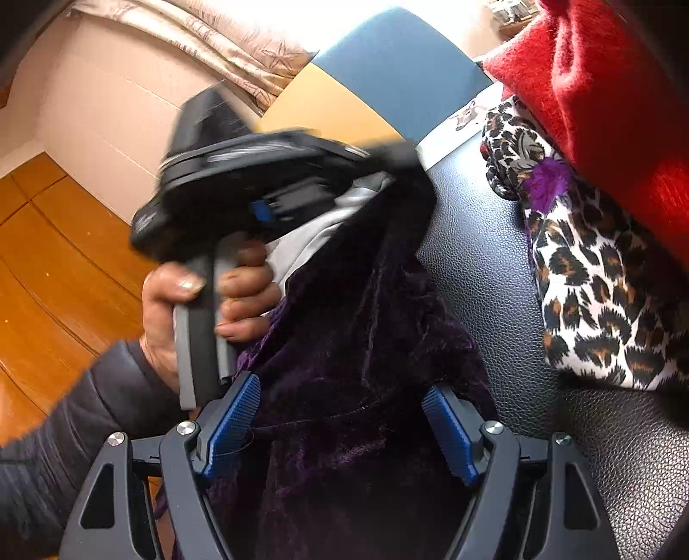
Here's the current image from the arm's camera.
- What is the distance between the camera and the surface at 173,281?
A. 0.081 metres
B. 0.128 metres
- B
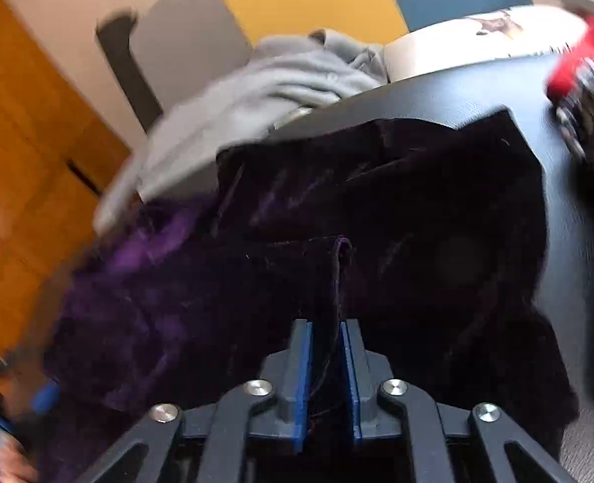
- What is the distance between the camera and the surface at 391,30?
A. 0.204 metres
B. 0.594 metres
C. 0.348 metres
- B
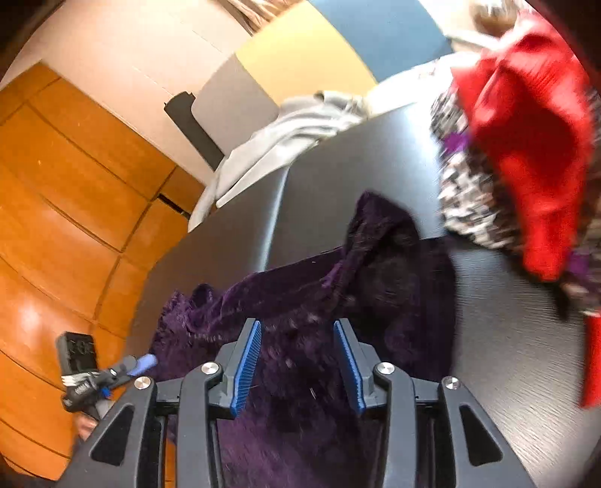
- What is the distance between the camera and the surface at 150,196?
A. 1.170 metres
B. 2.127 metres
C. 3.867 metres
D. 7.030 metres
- A
